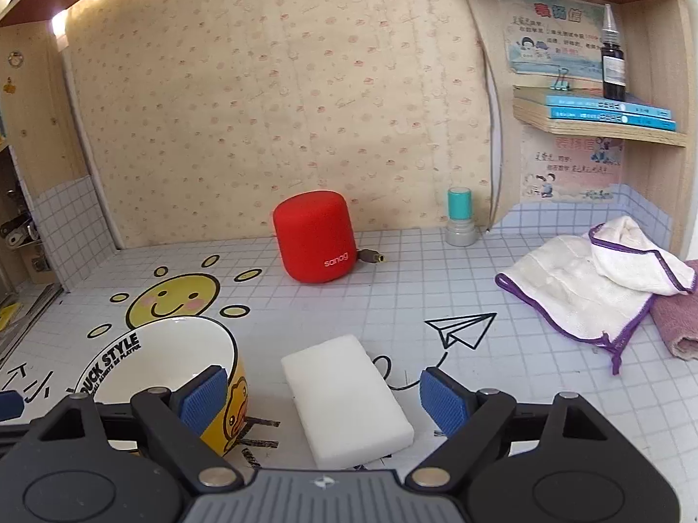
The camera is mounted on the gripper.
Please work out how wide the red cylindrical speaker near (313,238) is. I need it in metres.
0.075

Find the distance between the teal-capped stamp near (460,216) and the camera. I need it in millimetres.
382

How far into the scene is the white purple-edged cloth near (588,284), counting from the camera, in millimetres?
272

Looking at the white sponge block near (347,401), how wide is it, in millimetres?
59

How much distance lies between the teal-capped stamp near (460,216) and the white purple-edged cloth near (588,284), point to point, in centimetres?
16.3

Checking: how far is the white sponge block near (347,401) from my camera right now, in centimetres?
21.6

